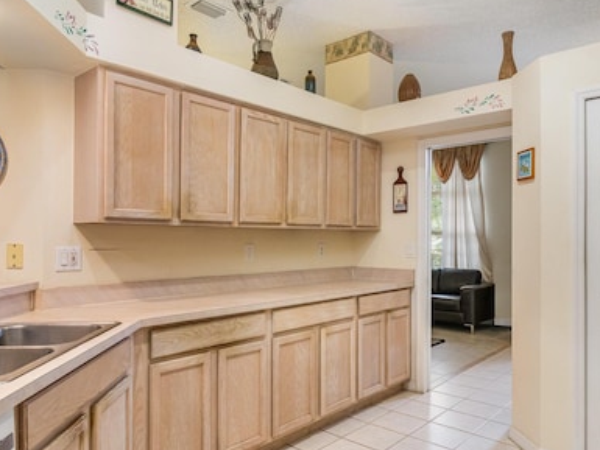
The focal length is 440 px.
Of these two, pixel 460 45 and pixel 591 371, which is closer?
pixel 591 371

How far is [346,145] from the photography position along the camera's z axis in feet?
11.9

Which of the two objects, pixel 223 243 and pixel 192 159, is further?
pixel 223 243

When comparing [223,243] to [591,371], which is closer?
[591,371]

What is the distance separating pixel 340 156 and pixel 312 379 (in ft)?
5.72

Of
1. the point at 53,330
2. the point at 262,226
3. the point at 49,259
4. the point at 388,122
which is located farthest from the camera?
the point at 388,122

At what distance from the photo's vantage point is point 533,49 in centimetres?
396

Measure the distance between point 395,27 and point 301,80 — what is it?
96cm

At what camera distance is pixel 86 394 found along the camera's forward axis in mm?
1542

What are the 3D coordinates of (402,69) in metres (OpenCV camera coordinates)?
(1.04, -1.57, 4.43)

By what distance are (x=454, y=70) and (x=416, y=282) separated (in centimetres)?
225

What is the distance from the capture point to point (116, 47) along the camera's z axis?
2.24m

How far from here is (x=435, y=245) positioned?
22.6 ft

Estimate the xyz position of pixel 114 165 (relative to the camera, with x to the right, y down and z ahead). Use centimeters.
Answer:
(-93, -30, 225)

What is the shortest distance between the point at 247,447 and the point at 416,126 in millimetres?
2566

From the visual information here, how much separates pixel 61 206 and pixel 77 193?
10cm

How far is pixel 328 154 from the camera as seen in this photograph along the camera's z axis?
11.3 feet

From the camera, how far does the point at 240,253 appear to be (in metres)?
3.21

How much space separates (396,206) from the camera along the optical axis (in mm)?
3813

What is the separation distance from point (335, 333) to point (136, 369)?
55.6 inches

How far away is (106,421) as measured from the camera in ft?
5.52

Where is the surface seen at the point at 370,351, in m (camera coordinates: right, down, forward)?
(0.53, 0.95, 3.27)

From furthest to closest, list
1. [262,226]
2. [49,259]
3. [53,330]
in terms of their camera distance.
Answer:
1. [262,226]
2. [49,259]
3. [53,330]
